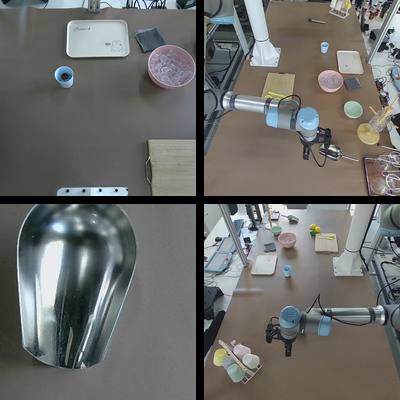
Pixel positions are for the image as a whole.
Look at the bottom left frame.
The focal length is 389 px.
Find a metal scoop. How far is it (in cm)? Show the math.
Pixel: (74, 283)
Edge pixels: (17, 258), (135, 258)
Apparent size = 135 - 17 = 118 px
True size: about 9.7 cm
Depth = focal length * true size / apparent size = 389 * 9.7 / 118 = 32.0 cm
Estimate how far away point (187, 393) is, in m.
0.356
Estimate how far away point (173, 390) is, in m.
0.356
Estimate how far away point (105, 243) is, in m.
0.329
